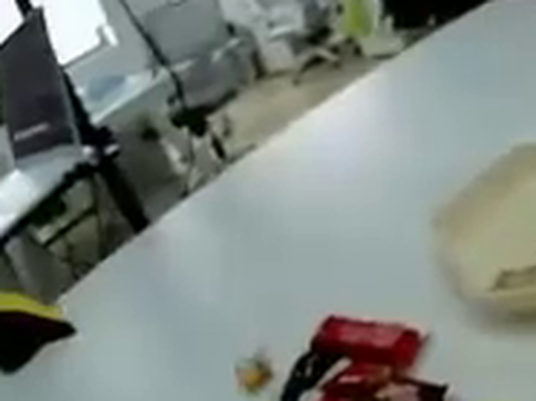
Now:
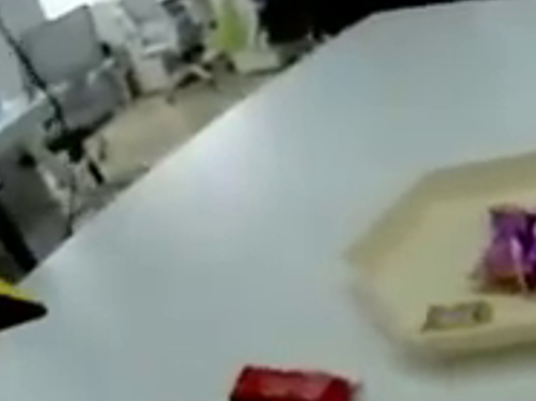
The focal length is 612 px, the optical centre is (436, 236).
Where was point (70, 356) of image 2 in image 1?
[165, 311]
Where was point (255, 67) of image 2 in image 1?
[378, 51]
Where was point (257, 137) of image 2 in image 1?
[363, 116]
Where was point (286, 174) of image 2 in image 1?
[389, 148]
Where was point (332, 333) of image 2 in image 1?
[413, 288]
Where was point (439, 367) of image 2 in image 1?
[504, 323]
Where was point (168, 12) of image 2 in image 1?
out of view
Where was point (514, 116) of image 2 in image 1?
out of view
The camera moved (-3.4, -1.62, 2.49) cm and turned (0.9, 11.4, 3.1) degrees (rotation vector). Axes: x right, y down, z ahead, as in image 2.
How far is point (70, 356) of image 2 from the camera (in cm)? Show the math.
In image 1: (165, 311)
Lens distortion: too large to triangulate
Depth by eye ≈ 47.4 cm
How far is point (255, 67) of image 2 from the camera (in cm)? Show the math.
In image 1: (378, 51)
Lens distortion: too large to triangulate
Depth by eye ≈ 400.9 cm
